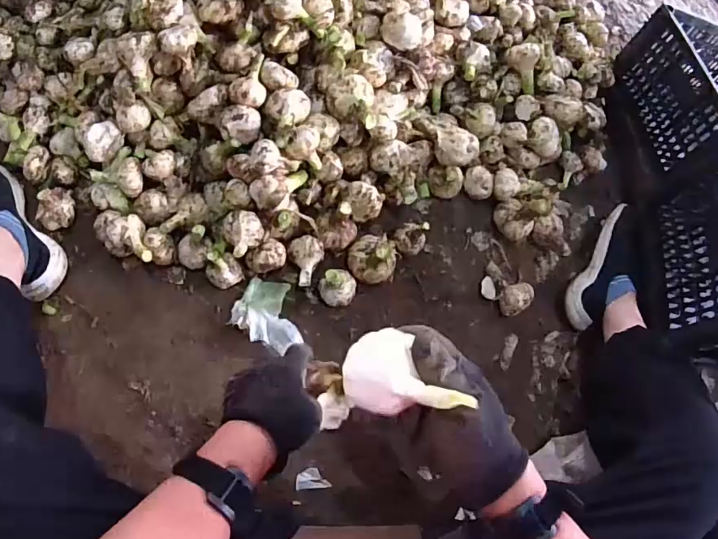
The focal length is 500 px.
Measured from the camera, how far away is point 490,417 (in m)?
0.32

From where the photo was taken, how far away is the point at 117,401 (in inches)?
22.61

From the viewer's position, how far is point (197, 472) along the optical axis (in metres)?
0.33

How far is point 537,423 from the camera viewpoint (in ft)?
2.34

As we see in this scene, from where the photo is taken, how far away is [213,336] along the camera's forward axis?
24.78 inches

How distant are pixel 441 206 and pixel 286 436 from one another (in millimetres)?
485

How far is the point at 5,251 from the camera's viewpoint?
1.639 feet

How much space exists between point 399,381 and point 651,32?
830 millimetres

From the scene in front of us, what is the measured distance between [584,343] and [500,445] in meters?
0.51

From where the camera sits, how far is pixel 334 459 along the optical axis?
0.64 meters

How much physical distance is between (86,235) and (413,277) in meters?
0.47

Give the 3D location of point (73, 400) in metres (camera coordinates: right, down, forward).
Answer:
(-0.373, 0.164, 0.559)

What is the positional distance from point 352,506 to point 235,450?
13.67 inches

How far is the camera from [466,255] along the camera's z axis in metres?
0.75

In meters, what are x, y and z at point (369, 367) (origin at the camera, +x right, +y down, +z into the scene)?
(0.007, 0.065, 0.330)

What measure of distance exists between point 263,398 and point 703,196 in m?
0.72

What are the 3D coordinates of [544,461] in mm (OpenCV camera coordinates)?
(274, 276, 656)

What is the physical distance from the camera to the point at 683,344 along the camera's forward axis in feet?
1.96
